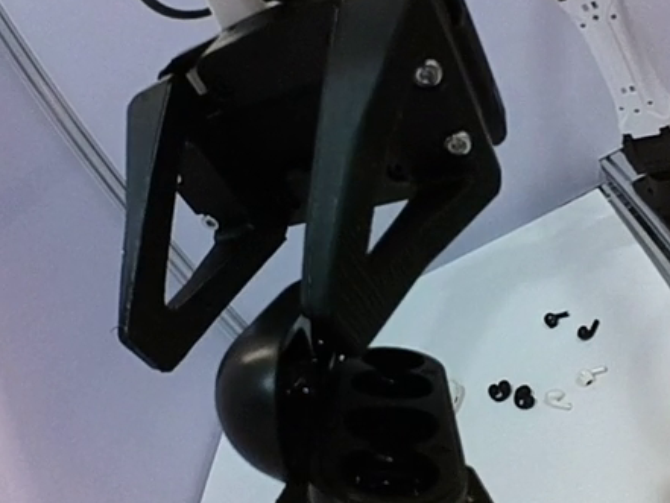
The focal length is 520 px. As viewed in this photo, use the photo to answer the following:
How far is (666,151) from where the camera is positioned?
19.58 inches

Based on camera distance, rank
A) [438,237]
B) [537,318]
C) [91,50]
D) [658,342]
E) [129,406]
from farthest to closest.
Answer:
[91,50], [129,406], [537,318], [658,342], [438,237]

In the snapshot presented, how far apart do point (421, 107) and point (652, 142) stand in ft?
1.701

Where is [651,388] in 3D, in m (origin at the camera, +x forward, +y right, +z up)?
(0.424, 0.302, -0.137)

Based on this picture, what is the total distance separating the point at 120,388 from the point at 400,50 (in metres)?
0.738

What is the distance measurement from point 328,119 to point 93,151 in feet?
2.887

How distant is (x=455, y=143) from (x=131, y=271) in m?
0.083

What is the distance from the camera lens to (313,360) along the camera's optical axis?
8.8cm

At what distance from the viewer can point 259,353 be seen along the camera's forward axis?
3.08 inches

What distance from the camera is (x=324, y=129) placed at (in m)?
0.096

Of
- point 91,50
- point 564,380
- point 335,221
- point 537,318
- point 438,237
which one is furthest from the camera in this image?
point 91,50

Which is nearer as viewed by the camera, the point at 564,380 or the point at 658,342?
the point at 658,342

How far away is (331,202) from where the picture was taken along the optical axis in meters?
0.090

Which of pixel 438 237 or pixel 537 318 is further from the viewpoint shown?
pixel 537 318

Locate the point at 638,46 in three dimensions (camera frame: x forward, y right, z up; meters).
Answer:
(0.442, 0.313, 0.211)

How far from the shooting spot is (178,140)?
0.449 feet

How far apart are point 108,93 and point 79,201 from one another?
7.42 inches

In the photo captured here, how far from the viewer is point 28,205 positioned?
0.695m

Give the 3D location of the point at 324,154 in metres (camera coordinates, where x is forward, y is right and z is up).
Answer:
(0.094, -0.002, 0.018)

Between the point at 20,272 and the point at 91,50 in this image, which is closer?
the point at 20,272

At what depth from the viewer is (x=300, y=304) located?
0.089 m

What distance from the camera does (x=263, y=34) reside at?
126mm

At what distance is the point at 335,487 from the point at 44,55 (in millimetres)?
952
